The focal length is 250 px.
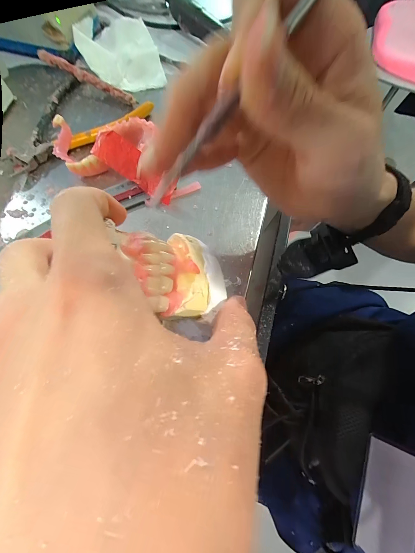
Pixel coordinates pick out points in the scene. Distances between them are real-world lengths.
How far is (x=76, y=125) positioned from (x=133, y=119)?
7.0 cm

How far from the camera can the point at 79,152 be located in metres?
0.237

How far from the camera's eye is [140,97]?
0.281 meters

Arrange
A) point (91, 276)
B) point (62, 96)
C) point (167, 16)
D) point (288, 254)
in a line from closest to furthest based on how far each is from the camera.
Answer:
point (91, 276), point (288, 254), point (62, 96), point (167, 16)

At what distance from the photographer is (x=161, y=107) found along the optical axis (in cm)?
28.9

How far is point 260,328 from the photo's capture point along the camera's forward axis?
0.894 ft

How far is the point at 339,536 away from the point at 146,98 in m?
0.564

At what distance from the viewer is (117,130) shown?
0.744 feet

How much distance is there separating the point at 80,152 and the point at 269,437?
1.298ft

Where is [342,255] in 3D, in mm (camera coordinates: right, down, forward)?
(105, -16, 192)

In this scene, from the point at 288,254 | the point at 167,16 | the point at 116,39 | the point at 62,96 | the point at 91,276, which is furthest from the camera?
the point at 167,16

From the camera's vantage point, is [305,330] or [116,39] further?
[305,330]

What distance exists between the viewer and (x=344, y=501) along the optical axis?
0.289 meters

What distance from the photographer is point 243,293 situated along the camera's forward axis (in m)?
0.193

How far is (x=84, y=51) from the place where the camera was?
276mm

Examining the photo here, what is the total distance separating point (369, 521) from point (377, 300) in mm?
331

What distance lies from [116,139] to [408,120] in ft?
4.799

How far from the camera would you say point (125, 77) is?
0.897ft

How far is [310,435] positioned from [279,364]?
0.114m

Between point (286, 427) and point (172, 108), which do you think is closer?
point (172, 108)

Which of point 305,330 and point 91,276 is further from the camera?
point 305,330

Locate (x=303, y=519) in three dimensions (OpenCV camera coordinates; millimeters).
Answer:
(128, 323, 327)

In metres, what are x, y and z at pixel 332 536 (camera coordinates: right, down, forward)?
(0.152, 0.315, 0.299)
